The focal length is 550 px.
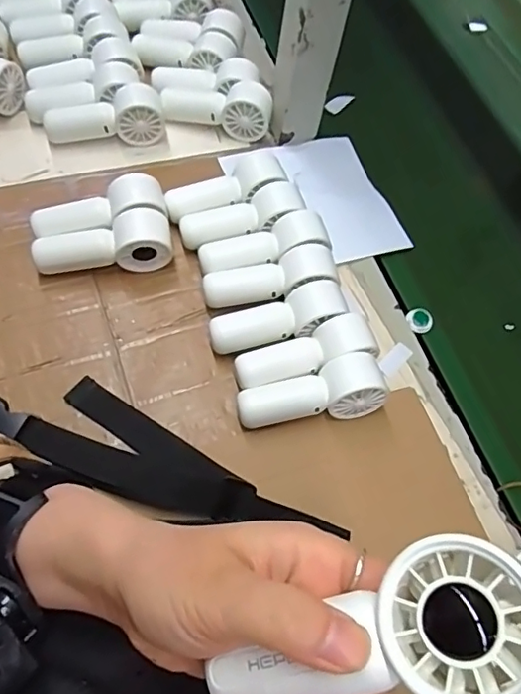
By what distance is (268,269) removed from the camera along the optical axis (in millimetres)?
462

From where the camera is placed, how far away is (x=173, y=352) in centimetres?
44.6

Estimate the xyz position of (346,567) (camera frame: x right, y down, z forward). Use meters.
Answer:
(0.030, 0.078, 0.193)

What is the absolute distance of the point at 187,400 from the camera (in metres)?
0.427

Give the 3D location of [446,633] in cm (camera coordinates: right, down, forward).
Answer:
(5.5, 8.4, 16.1)

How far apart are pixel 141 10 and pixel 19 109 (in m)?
0.178

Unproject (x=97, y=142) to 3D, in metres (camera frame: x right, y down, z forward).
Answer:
(-0.158, -0.198, 0.539)

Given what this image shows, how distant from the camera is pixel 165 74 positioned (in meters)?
0.565

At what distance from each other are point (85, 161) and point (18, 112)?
0.096 m

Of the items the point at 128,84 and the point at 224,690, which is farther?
the point at 128,84

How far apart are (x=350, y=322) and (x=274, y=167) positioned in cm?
16.0

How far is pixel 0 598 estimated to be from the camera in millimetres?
243

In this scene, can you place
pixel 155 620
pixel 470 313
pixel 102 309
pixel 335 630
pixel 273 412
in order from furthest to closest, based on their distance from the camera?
1. pixel 470 313
2. pixel 102 309
3. pixel 273 412
4. pixel 155 620
5. pixel 335 630

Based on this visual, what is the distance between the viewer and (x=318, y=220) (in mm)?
468

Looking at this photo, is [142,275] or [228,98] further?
[228,98]

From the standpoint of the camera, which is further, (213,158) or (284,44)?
(213,158)

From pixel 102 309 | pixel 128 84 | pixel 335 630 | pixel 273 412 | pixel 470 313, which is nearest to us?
pixel 335 630

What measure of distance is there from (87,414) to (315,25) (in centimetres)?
36.8

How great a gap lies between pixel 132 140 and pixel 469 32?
1.600ft

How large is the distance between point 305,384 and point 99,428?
0.157 meters

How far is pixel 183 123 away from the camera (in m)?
0.561

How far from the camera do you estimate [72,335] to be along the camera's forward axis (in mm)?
443

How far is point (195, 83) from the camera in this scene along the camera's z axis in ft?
1.838
